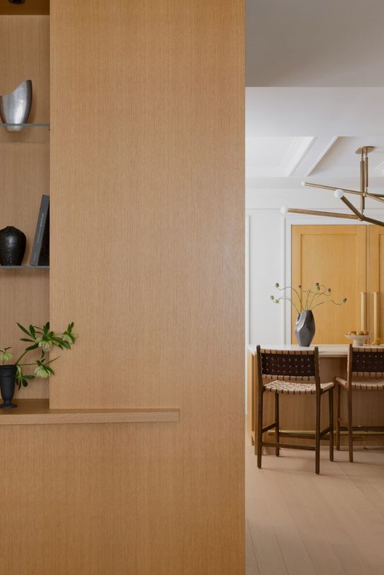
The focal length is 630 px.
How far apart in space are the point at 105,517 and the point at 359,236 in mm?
6097

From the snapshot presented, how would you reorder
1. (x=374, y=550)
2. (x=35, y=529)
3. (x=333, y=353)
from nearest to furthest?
(x=35, y=529), (x=374, y=550), (x=333, y=353)

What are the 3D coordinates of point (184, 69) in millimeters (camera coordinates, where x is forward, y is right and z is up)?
(2469, -28, 833)

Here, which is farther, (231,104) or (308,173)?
(308,173)

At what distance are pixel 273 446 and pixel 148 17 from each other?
11.9ft

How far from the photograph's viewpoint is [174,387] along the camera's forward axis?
2432 millimetres

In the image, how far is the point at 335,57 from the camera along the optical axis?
340 cm

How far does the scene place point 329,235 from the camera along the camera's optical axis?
783 centimetres

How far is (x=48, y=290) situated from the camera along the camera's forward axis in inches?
104

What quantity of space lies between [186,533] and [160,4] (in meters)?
2.03

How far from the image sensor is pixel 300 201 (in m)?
7.77

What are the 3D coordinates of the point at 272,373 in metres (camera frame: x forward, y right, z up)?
(5.05, 0.64, -0.69)

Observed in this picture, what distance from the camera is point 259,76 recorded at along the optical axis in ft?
12.2

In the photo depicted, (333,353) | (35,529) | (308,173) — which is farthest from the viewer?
(308,173)

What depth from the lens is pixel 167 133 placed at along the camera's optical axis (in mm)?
2464

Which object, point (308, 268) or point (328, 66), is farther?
point (308, 268)

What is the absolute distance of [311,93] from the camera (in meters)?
4.20

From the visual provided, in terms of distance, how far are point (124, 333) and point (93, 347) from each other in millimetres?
129

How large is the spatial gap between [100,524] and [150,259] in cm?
104

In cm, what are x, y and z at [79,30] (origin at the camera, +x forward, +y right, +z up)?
(247, -43, 98)

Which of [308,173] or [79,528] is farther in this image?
[308,173]

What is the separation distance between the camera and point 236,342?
2.44m

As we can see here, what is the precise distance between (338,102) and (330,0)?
5.66ft
